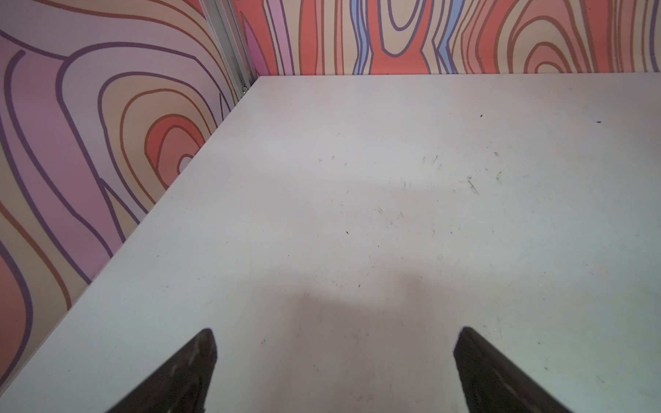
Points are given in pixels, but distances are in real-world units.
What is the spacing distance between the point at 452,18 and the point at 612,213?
29.4 cm

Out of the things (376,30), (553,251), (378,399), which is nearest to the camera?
(378,399)

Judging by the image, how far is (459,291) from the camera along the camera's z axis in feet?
0.545

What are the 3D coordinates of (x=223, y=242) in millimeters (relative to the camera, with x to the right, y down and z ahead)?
(-93, 29, 218)

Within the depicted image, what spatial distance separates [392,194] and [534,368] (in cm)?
14.3

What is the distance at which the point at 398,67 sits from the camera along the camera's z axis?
39.3 cm

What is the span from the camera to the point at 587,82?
293 millimetres

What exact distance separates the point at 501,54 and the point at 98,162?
524 mm

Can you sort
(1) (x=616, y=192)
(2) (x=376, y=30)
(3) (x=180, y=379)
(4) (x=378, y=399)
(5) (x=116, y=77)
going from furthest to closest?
1. (2) (x=376, y=30)
2. (5) (x=116, y=77)
3. (1) (x=616, y=192)
4. (4) (x=378, y=399)
5. (3) (x=180, y=379)

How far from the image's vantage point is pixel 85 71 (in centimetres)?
24.5

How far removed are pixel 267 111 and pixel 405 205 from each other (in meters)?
0.233

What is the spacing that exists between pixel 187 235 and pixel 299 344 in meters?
0.142

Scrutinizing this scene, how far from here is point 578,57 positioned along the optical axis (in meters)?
0.328

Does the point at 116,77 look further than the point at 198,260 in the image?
Yes

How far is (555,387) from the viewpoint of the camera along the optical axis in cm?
13.0

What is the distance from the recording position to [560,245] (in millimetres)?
176

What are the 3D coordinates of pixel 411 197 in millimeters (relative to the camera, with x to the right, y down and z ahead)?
(74, -8, 220)

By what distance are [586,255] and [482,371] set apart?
0.161m

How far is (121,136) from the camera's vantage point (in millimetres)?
282

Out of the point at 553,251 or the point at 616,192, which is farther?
the point at 616,192

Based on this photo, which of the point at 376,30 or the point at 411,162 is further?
the point at 376,30

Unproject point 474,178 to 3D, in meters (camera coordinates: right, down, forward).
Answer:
(0.134, -0.025, 0.225)

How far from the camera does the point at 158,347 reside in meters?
0.171
